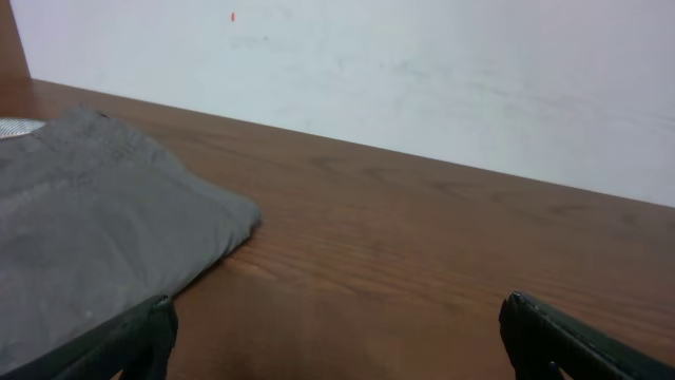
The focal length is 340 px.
The camera sees the pale wall at [422, 73] at a depth of 0.53 meters.
Measured point to point, the pale wall at [422, 73] and point [432, 185] are 0.17 meters apart.
Along the camera's viewing axis, point [432, 185] is 0.53 meters out.
The real-world distance between point [493, 328] and point [336, 151] is approximately 0.34 meters.
Of point [386, 58] and point [493, 328], the camera is farther from point [386, 58].
Going straight from point [386, 58] to point [162, 196] covers 0.37 meters.
Point [367, 151] appears at a camera distance of 0.58 meters.
